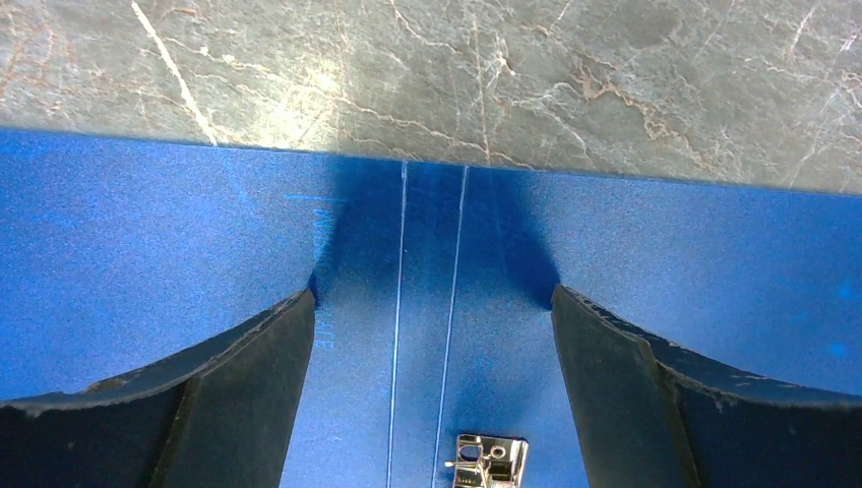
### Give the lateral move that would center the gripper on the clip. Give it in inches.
0.8 in right.

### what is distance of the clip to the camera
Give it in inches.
6.6 in.

